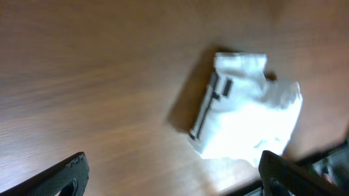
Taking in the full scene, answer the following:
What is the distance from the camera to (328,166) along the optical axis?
49.3cm

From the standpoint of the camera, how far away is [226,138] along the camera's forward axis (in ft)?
0.85

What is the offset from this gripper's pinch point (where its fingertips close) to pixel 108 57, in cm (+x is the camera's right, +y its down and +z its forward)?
(-7.8, -8.3, 11.2)

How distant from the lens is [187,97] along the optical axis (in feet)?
0.89

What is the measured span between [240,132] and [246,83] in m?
0.07

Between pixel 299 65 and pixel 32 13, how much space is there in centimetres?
41.1

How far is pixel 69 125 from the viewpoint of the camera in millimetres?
221

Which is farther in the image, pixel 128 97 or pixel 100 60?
pixel 128 97

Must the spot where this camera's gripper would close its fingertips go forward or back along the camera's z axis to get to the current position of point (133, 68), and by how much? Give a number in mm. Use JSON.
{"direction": "forward", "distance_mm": 129}

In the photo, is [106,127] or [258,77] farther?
[258,77]

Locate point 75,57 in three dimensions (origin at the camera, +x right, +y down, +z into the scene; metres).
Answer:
(-0.110, -0.046, 0.195)

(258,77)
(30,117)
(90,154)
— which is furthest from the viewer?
(258,77)

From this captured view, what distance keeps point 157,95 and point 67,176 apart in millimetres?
179

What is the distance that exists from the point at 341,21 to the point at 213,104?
12.34 inches

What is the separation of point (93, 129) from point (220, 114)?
0.567 ft

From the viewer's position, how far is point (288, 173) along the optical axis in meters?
0.07

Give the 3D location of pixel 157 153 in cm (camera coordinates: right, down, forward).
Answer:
(-3.0, 9.1, 29.0)

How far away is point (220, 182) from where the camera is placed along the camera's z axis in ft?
1.28

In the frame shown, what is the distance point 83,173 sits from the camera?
91mm

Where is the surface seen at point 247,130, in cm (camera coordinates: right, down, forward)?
(11.0, 4.9, 26.6)

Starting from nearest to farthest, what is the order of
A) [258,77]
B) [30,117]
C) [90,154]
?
[30,117]
[90,154]
[258,77]

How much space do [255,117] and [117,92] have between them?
0.20 meters

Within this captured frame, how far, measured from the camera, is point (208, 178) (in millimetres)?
367

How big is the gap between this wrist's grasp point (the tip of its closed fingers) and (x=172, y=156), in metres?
0.22

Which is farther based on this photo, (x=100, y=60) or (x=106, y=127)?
(x=106, y=127)

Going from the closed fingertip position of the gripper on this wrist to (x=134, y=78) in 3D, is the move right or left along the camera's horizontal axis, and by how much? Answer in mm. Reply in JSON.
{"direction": "left", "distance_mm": 52}

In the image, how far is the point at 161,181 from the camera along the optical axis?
32.0 centimetres
